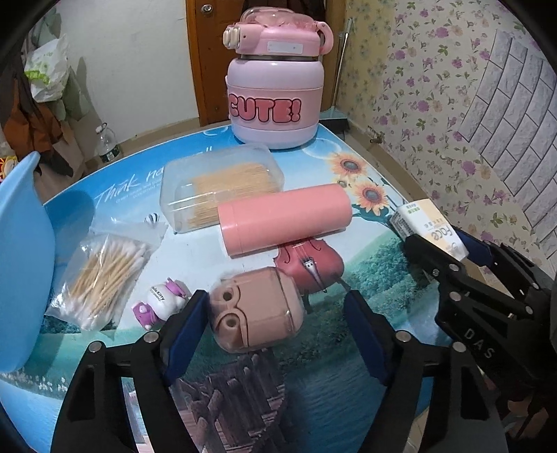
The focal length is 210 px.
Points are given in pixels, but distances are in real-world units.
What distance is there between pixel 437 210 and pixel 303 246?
4.81 inches

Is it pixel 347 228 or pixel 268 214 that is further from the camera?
pixel 347 228

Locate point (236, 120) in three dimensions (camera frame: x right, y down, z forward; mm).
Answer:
(-44, -123, 201)

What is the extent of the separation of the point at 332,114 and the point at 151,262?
1430 mm

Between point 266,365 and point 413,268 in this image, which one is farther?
point 413,268

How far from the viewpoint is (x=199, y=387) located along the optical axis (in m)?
0.091

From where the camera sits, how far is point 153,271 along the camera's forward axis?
0.133 meters

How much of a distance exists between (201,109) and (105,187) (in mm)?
1404

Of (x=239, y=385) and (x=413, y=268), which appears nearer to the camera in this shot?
(x=239, y=385)

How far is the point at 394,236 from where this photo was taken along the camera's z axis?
0.514 ft

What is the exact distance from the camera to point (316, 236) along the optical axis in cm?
15.5

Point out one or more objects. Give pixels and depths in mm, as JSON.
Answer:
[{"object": "toothpick box", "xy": [222, 184], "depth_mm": 175}, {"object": "pink cylinder", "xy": [285, 219], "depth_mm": 131}, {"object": "small beige-pink case", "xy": [256, 309], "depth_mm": 95}, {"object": "big pink jug", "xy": [274, 87], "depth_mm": 159}, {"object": "picture-printed table", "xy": [313, 400], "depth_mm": 89}, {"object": "red violin", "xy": [309, 261], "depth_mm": 142}]

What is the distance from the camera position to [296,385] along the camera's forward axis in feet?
0.311

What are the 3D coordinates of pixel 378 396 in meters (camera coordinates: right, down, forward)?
(0.057, 0.092, 0.087)

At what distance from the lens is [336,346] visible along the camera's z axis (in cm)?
10.8

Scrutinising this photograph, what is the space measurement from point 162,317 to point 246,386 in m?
0.061

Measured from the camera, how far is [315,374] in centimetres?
9.8

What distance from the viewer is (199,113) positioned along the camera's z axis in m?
1.278
